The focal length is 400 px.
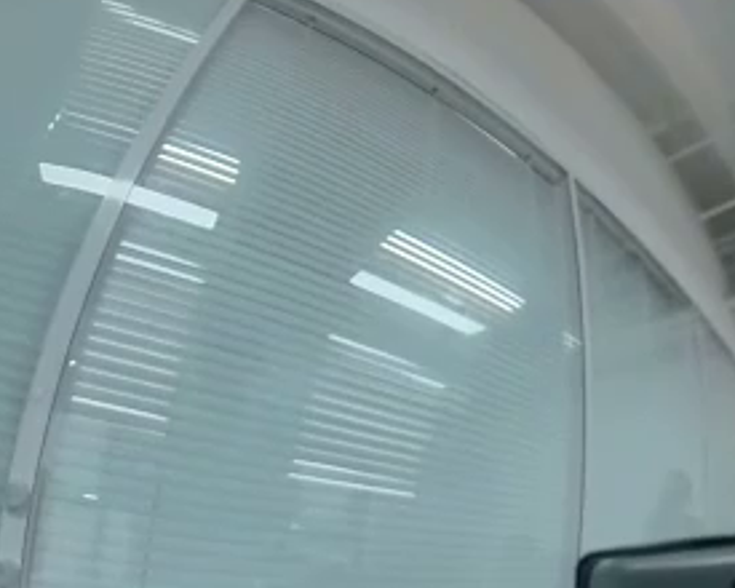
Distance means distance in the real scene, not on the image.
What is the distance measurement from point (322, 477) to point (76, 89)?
2.588ft

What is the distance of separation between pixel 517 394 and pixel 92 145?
0.958m

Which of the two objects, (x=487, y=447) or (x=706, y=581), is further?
(x=487, y=447)

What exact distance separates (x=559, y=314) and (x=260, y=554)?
98.9cm

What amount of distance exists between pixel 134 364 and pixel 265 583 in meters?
0.365

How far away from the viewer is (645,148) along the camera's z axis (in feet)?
7.300

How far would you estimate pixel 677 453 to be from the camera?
130.3 centimetres

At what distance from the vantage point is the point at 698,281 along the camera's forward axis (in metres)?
2.009

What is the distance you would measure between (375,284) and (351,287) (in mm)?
55

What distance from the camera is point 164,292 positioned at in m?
0.563

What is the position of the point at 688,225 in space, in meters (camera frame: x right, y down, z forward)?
(1.933, -0.536, 2.229)

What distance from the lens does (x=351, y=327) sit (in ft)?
2.333

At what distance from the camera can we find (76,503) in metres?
0.382

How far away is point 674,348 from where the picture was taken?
1.560m

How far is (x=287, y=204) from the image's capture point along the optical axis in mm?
747

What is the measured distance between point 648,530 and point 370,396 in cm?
115.2

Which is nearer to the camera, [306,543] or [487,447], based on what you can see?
[306,543]

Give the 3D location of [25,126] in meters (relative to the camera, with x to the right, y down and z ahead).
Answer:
(-0.531, -0.311, 0.548)

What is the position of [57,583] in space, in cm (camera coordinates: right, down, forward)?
(-38.6, 32.5, 32.3)

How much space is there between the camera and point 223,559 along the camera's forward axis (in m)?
0.442

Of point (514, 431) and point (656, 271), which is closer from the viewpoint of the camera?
point (514, 431)

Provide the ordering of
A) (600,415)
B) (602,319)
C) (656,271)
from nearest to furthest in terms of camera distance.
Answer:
(600,415) < (602,319) < (656,271)

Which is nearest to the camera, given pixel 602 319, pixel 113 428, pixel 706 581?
pixel 706 581
